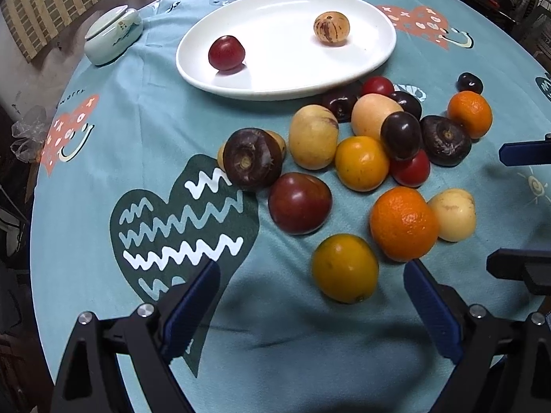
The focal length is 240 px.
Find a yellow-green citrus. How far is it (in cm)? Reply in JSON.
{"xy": [345, 268], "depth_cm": 12.1}
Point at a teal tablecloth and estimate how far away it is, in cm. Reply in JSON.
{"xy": [271, 357], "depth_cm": 12.6}
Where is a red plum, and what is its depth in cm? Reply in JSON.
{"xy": [226, 52], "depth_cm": 20.1}
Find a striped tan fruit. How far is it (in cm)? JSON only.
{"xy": [331, 28], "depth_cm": 21.9}
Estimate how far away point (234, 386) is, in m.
0.116
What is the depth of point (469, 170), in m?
0.179
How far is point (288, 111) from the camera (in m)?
0.206
